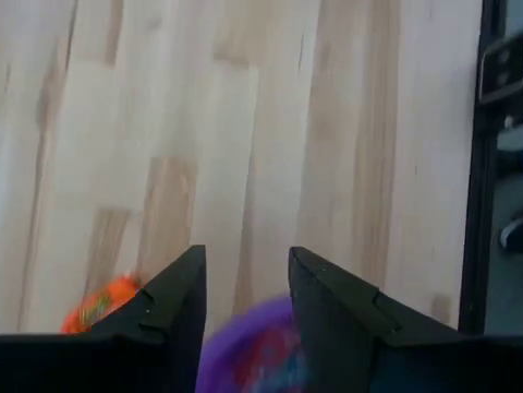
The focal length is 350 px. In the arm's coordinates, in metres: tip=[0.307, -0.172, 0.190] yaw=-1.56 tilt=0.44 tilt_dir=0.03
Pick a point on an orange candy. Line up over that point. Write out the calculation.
Orange candy: at (100, 306)
Spot straight below the gripper: (232, 242)
Gap right in the picture ≈ -0.111 m
Gap up in the picture ≈ -0.052 m
Picture right, in the arm's axes = (cos(yaw), sin(yaw)) = (cos(-1.56), sin(-1.56)) = (0.011, -1.000)
Picture up, in the arm's axes = (-sin(yaw), cos(yaw)) = (1.000, 0.011)
Move = gap right × picture right + gap up × picture up = -0.111 × (0.011, -1.000) + (-0.052) × (1.000, 0.011) = (-0.053, 0.110) m
Goal = tip + move = (0.307, -0.172) + (-0.053, 0.110) = (0.254, -0.062) m
Distance to move = √((-0.053)² + 0.110²) = 0.122 m
Already lined up (within 0.02 m)? 0.122 ≥ 0.02, so no
